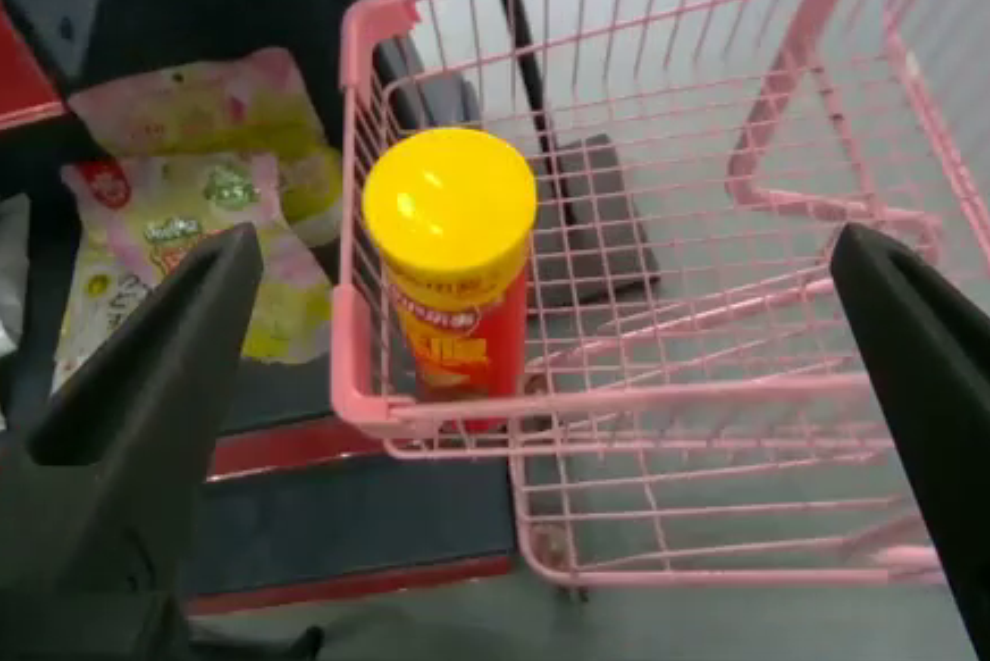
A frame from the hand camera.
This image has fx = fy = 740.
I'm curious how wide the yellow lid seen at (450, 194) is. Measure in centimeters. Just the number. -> 7
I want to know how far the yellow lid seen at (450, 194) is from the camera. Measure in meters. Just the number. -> 0.29
